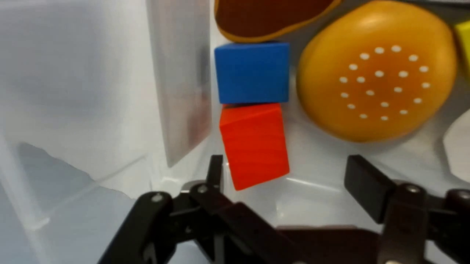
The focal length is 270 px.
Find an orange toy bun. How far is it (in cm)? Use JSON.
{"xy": [378, 73], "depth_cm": 12.0}
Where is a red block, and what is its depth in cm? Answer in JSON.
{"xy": [256, 146], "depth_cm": 13.9}
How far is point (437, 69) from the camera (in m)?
0.11
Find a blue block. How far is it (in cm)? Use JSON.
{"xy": [252, 73], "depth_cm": 13.7}
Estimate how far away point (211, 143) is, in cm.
21.1
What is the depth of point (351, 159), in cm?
15.4
